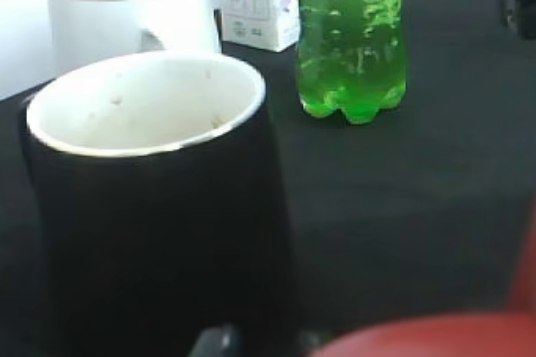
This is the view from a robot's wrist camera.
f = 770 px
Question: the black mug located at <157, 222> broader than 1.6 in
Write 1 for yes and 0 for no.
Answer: 1

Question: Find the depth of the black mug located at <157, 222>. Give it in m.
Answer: 0.23 m

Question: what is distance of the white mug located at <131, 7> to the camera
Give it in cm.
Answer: 36 cm

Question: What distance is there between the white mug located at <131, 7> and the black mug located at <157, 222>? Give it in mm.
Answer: 161 mm

